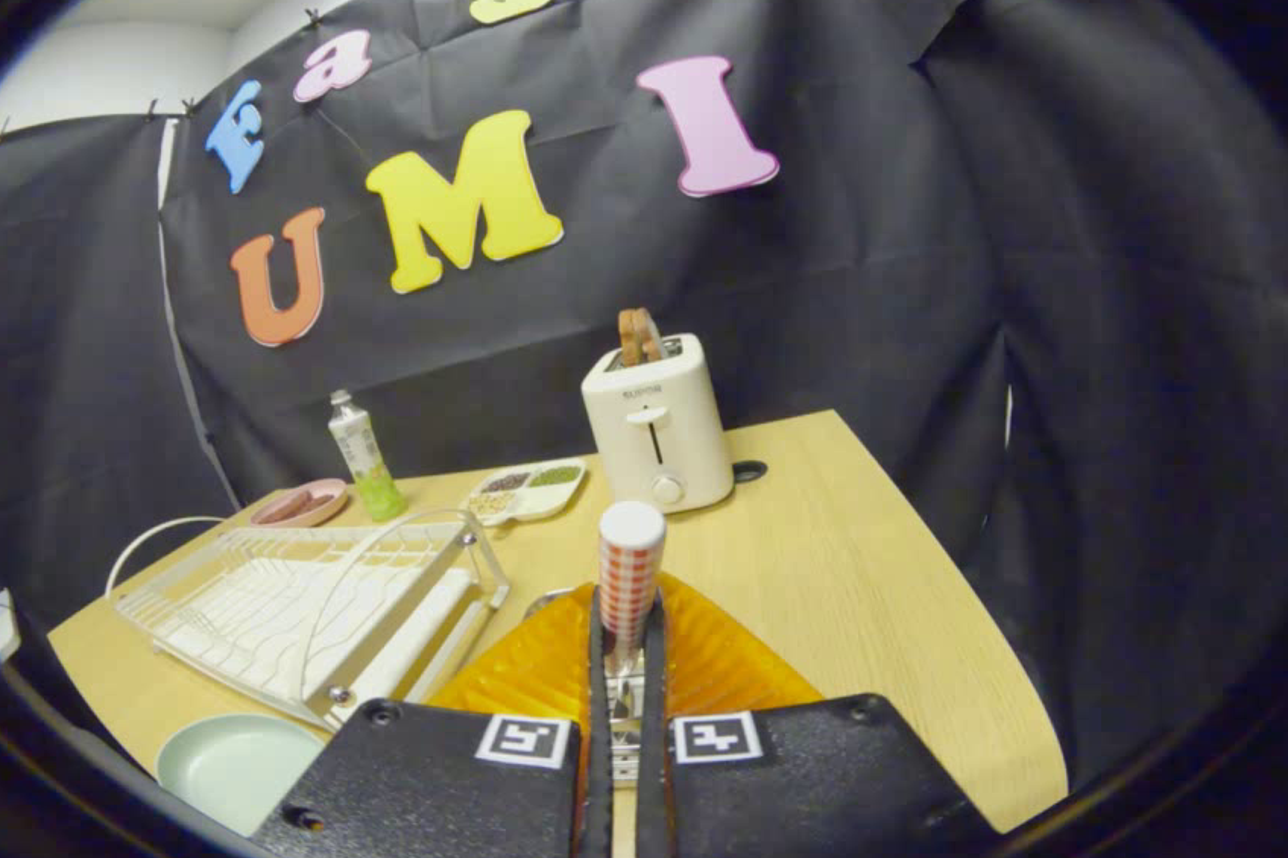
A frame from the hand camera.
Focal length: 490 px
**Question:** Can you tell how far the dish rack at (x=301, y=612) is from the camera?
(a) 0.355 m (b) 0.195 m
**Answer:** (a) 0.355 m

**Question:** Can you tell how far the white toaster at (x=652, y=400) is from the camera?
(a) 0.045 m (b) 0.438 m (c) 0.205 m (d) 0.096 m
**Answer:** (b) 0.438 m

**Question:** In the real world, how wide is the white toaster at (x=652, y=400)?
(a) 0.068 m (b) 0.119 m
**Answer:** (b) 0.119 m

